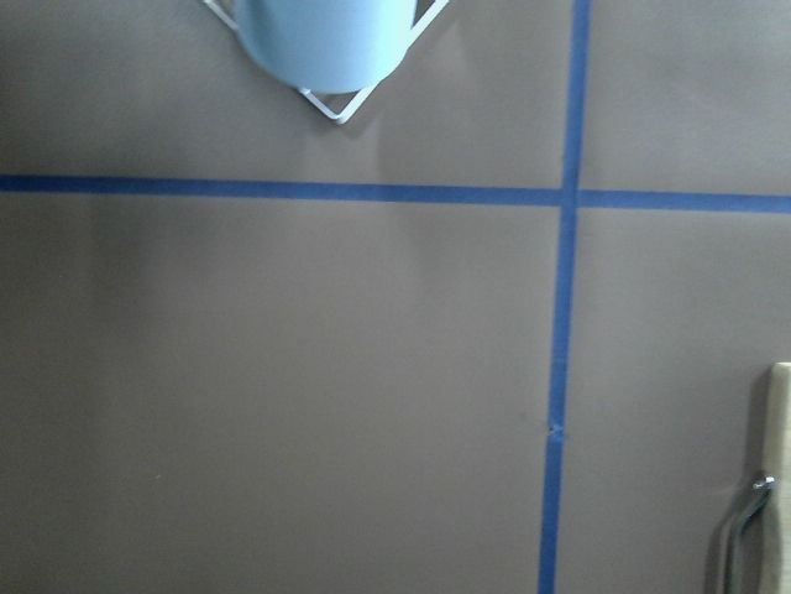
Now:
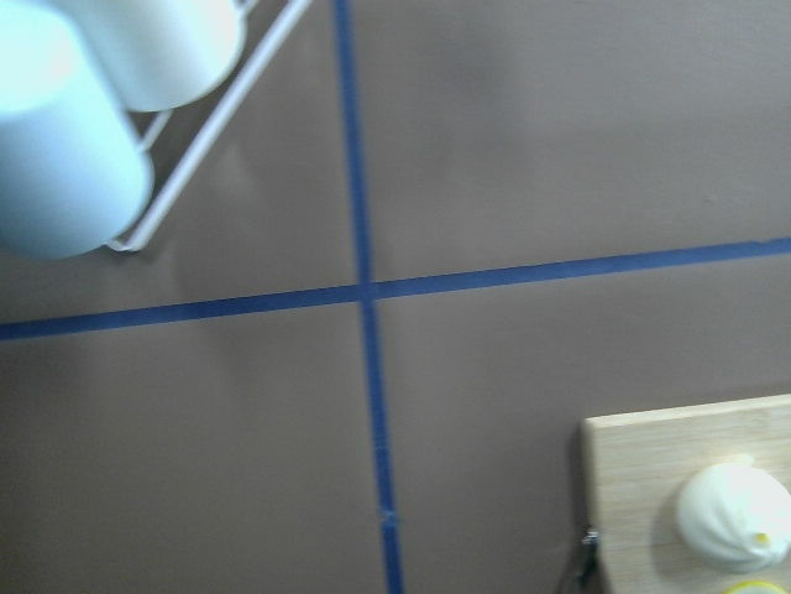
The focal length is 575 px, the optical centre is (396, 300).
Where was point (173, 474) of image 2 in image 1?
[346, 354]
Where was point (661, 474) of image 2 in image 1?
out of view
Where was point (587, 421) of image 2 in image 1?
[781, 365]
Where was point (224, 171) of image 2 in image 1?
[443, 53]
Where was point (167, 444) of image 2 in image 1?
[344, 324]
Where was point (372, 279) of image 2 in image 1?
[577, 186]
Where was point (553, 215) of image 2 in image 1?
[779, 146]
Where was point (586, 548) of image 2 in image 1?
[757, 493]
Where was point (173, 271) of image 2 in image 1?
[376, 150]
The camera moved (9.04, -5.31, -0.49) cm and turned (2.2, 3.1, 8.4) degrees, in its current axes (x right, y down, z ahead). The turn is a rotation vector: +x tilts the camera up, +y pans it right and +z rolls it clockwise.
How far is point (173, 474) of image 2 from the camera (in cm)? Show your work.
Same point in image 1: (346, 354)
Lens distortion: small
Corrected for the turn = (346, 354) rotated by (-2.2, -3.1, -8.4) degrees = (324, 386)
Shift in x = 324 - 173 = 151 px
Pixels from centre = 324 - 396 = -72 px
Depth = (focal length * move right - pixels from centre * move ahead) / shift = (575 * 9.04 - (-72) * (-0.49)) / 151 = (5198 - 35.28) / 151 = 5162.72 / 151 = 34.2 cm
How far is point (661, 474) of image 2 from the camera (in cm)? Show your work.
Same point in image 1: out of view, so can't triangulate
Depth by eye: about 32.7 cm
